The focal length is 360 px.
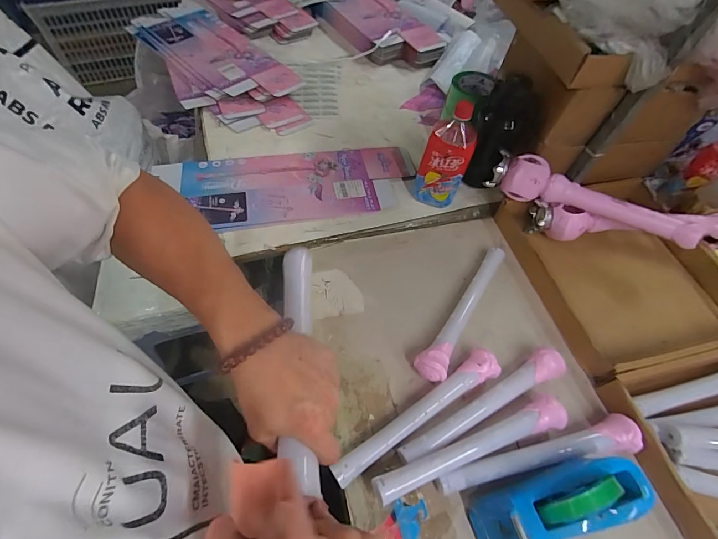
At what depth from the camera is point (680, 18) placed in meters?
0.555

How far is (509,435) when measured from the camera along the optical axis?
53.3cm

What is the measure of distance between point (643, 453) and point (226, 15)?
5.242ft

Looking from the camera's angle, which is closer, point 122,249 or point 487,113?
point 122,249

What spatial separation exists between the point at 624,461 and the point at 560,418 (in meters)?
0.090

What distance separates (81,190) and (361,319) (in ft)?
1.588

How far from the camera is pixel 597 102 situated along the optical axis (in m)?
0.668

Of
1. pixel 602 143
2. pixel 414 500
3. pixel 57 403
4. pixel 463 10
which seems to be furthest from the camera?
pixel 463 10

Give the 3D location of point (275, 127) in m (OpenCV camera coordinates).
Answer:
(-0.216, -0.363, 0.924)

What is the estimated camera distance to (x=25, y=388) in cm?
18.5

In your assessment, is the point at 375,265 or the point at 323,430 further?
the point at 375,265

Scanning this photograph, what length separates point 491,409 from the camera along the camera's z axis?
0.562 m

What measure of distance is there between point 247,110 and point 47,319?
0.855m

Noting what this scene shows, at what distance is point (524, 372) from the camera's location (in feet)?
1.944

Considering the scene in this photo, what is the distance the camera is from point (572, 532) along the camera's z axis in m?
0.444

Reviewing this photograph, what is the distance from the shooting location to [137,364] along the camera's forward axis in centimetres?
27.1

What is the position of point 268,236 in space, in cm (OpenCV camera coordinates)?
(-18.3, -6.5, 71.7)

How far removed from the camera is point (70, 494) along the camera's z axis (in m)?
0.189

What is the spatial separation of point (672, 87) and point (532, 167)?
264mm

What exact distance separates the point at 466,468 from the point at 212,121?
952 millimetres

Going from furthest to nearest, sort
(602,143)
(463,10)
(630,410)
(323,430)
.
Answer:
1. (463,10)
2. (602,143)
3. (630,410)
4. (323,430)

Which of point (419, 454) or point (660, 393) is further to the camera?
point (660, 393)

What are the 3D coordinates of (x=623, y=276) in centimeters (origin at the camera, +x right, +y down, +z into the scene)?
(53.2, 1.5, 75.7)
